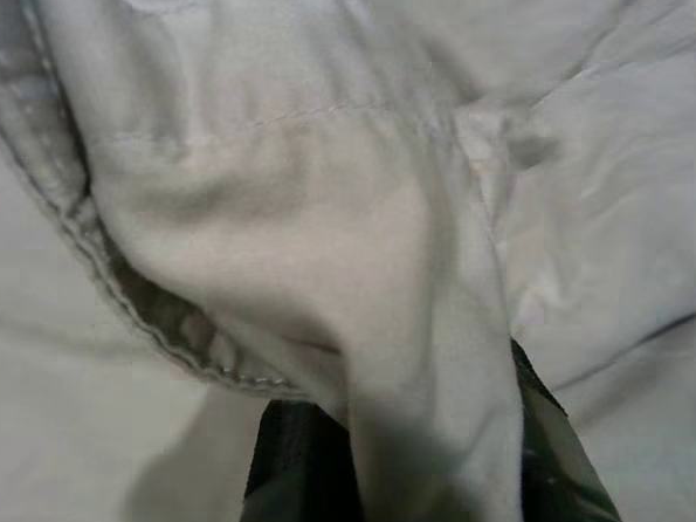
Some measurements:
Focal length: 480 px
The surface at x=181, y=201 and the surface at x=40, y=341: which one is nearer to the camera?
The nearer one is the surface at x=181, y=201.

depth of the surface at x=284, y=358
2.4 in or so.

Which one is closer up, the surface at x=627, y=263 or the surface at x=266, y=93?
It's the surface at x=266, y=93.

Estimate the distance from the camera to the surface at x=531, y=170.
That's 10.6 in.

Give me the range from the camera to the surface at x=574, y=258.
The surface at x=574, y=258 sits about 9.2 in away.

